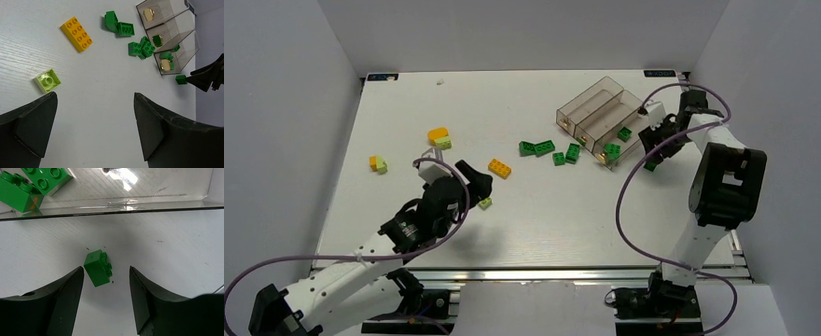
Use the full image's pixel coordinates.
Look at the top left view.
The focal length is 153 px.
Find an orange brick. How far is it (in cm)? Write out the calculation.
Position in the image: (77, 34)
Edge pixels: (66, 21), (86, 48)
Size in pixels = √((86 − 66)² + (48 − 21)²) = 34 px
True size ≈ 6.3 cm
Depth = focal length × true size ÷ size in pixels = 153 × 6.3 ÷ 34 = 28.3 cm
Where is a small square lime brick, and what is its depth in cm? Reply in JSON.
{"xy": [48, 80], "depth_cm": 26.4}
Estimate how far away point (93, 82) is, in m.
0.338
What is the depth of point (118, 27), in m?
0.378
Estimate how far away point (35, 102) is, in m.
0.113
